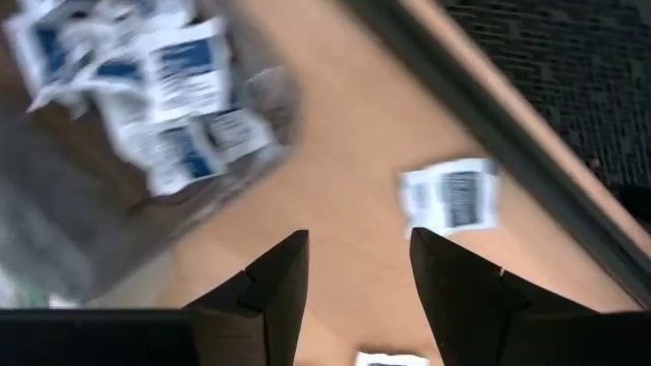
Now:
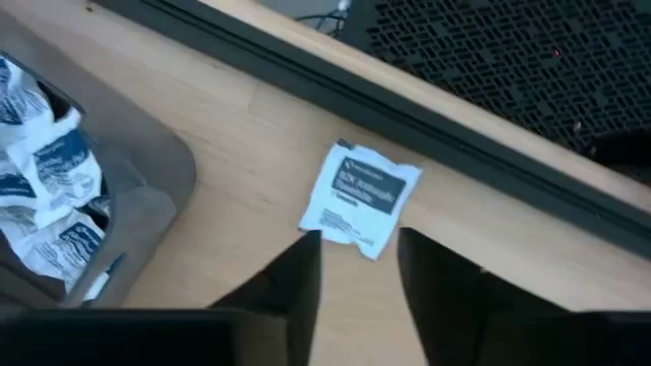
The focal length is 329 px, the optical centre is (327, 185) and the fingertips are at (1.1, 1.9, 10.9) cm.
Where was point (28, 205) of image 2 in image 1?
[138, 96]
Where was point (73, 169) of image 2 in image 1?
[198, 76]
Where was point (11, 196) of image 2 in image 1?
[127, 83]
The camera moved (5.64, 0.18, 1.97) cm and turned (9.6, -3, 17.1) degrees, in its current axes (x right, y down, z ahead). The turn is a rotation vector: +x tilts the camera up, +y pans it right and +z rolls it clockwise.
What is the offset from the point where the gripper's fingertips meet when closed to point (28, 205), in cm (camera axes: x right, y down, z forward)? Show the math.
In image 1: (138, 96)
Lens distortion: small
Corrected for the turn = (138, 96) rotated by (-9.6, 3, -17.1) degrees = (154, 208)
Parallax in x = 154 - 28 = 126 px
Pixels from centre = 154 - 327 = -173 px
Depth = (focal length · move right - pixels from centre · move ahead) / parallax = (329 · 5.64 - (-173) · 1.97) / 126 = (1855.56 - (-340.81)) / 126 = 2196.37 / 126 = 17.4 cm
Right of the camera ≈ -16.0 cm
Down from the camera ≈ 1.1 cm
From the fingertips = (right, down, depth) - fingertips = (-16.0, 1.1, 17.4) - (1.1, 1.9, 10.9) = (-17.1, -0.8, 6.5) cm
Between the fingers? no
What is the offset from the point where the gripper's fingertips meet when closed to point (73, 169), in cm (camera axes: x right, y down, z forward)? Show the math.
In image 1: (198, 76)
Lens distortion: small
Corrected for the turn = (198, 76) rotated by (-9.6, 3, -17.1) degrees = (204, 173)
Parallax in x = 204 - 73 = 131 px
Pixels from centre = 204 - 327 = -123 px
Depth = (focal length · move right - pixels from centre · move ahead) / parallax = (329 · 5.64 - (-123) · 1.97) / 131 = (1855.56 - (-242.31)) / 131 = 2097.87 / 131 = 16.0 cm
Right of the camera = (x - centre x) · depth / focal length = (73 - 327) · 16.0 / 329 = -12.4 cm
Down from the camera = (y - centre y) · depth / focal length = (169 - 185) · 16.0 / 329 = -0.8 cm
From the fingertips = (right, down, depth) - fingertips = (-12.4, -0.8, 16.0) - (1.1, 1.9, 10.9) = (-13.5, -2.7, 5.1) cm
Between the fingers? no
